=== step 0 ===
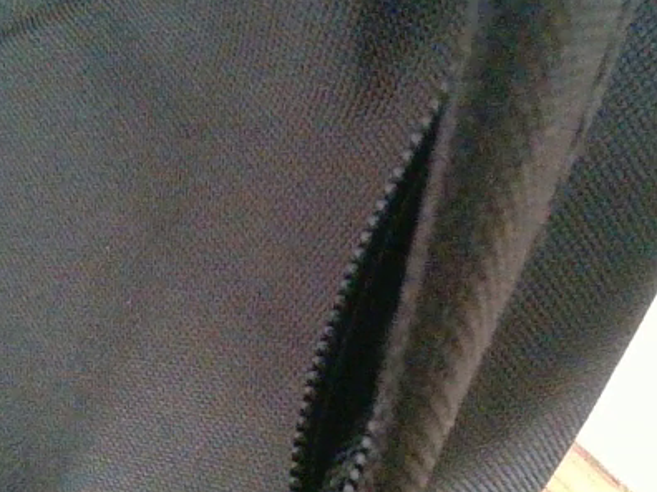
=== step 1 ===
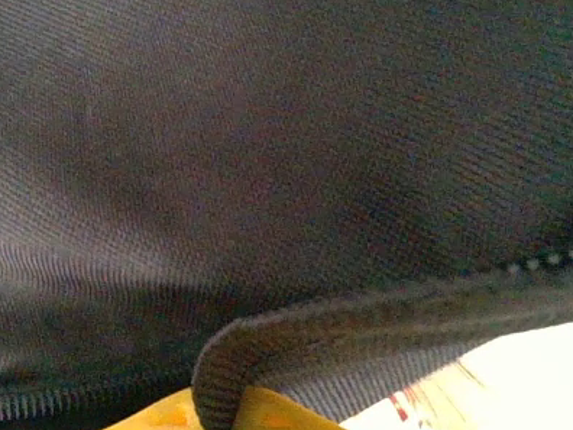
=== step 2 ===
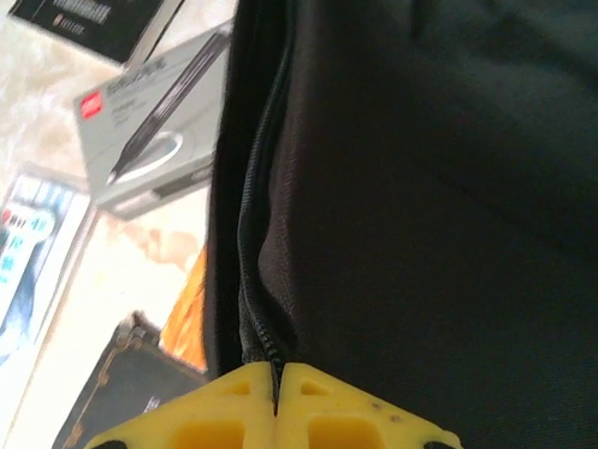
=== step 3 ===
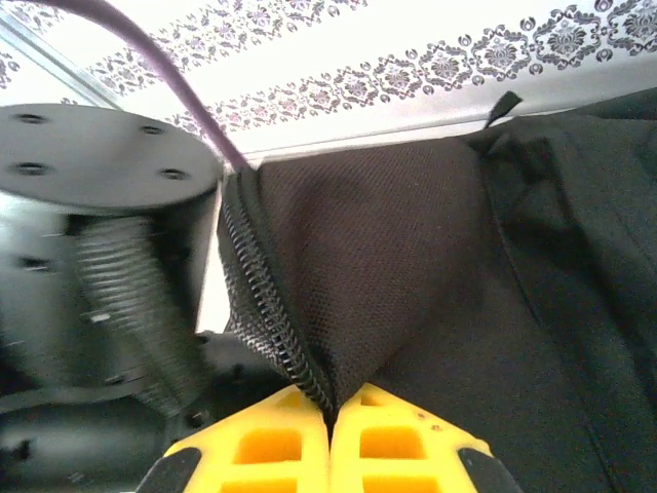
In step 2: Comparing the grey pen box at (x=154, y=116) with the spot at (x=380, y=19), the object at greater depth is the grey pen box at (x=154, y=116).
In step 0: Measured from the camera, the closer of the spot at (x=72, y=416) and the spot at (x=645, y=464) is the spot at (x=72, y=416).
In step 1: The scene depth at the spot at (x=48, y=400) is 131 millimeters.
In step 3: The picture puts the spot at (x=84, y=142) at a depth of 90 millimeters.
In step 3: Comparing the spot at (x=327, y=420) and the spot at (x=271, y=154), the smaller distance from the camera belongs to the spot at (x=327, y=420).
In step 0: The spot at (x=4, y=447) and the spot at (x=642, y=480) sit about 165 millimeters from each other.
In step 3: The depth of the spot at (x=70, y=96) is 672 millimeters.
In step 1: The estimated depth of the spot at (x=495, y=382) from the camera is 190 millimeters.
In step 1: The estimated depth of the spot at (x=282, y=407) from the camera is 84 millimeters.
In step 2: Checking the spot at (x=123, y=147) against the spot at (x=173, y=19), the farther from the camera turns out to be the spot at (x=173, y=19).
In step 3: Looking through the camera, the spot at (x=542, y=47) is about 395 millimeters away.
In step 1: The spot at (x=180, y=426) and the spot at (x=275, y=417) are 13 millimeters apart.
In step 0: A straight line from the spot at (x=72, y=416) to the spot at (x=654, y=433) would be 146 millimeters long.
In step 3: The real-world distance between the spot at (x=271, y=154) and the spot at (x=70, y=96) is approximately 349 millimeters.
